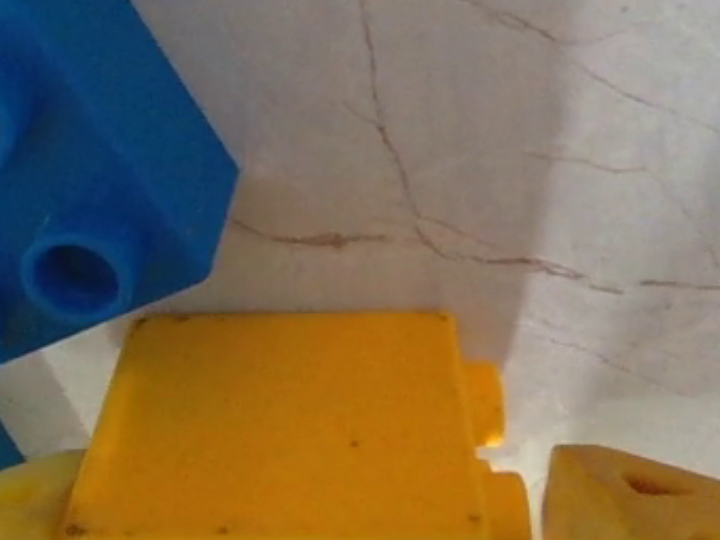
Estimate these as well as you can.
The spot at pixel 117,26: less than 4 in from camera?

yes

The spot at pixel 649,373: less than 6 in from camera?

yes

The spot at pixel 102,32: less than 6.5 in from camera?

yes

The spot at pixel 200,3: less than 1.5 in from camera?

no

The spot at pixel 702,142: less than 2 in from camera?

no

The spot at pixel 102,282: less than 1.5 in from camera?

no

